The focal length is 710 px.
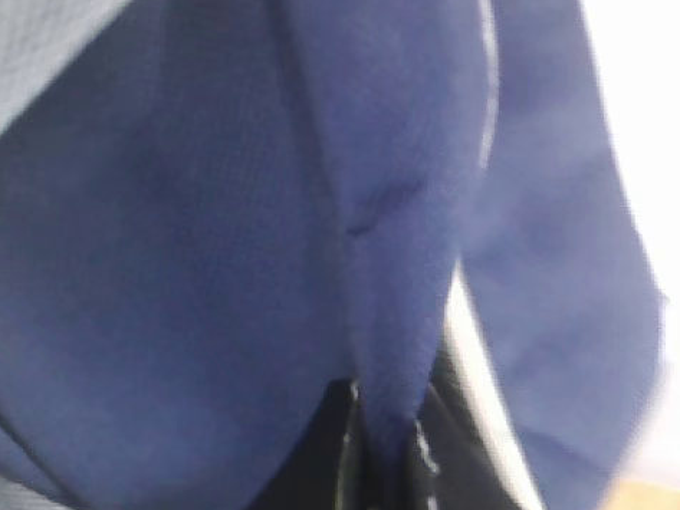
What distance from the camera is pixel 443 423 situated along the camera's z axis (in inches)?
3.92

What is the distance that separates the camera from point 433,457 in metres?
0.09

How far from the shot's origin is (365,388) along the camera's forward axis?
10.6cm

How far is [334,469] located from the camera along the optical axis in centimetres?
8.8

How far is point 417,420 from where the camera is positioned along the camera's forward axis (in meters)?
0.10

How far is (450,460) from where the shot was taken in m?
0.09

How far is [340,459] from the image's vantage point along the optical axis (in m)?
0.09
